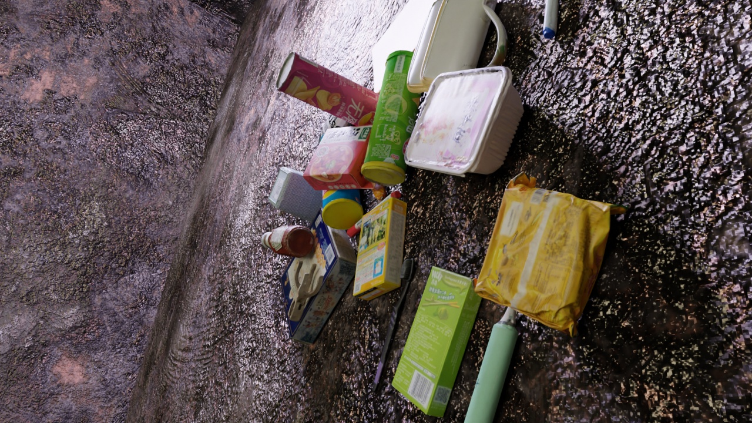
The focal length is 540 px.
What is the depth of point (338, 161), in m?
0.897
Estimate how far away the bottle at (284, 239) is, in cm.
103.3
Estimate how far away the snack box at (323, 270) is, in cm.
97.7
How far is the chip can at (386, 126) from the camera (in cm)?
87.2
